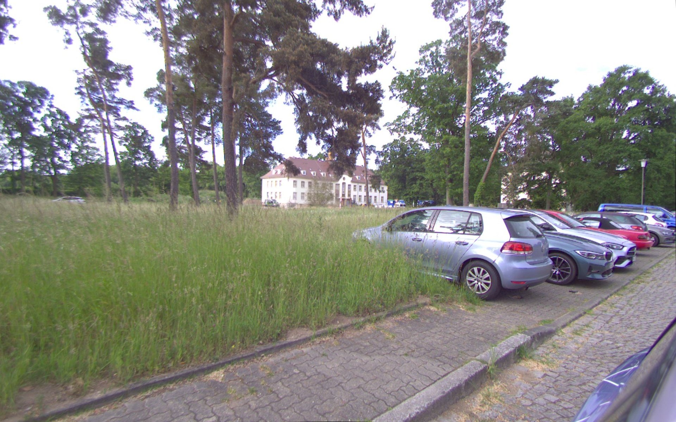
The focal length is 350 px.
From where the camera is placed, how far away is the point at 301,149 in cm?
1426

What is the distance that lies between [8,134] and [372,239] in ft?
315

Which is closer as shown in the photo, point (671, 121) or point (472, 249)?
point (472, 249)

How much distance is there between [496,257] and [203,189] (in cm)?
8097

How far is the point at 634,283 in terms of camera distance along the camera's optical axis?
7454mm

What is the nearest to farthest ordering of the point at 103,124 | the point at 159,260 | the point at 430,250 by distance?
the point at 159,260
the point at 430,250
the point at 103,124

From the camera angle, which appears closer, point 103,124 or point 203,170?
point 103,124

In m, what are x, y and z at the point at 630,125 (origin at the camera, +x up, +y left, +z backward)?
(13.17, -49.74, -58.54)

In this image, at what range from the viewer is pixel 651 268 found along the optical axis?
9.09 m

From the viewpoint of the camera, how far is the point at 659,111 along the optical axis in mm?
58753

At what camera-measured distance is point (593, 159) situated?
62.8 m

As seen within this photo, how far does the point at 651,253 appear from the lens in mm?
12554

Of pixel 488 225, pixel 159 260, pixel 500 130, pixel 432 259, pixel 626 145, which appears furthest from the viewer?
pixel 626 145

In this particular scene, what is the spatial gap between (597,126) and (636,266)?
67502 millimetres

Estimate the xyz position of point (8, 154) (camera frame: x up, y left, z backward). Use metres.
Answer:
(10.60, 67.86, -73.03)

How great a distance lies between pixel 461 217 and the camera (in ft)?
23.0

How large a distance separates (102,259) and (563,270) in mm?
7920

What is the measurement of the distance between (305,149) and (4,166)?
90.3 meters

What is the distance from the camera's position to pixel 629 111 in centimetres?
6018

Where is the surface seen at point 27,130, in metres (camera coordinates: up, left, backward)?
(16.61, 69.14, -79.08)

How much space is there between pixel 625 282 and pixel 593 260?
123 centimetres

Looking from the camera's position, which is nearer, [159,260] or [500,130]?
[159,260]

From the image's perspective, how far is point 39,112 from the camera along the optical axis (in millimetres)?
77729
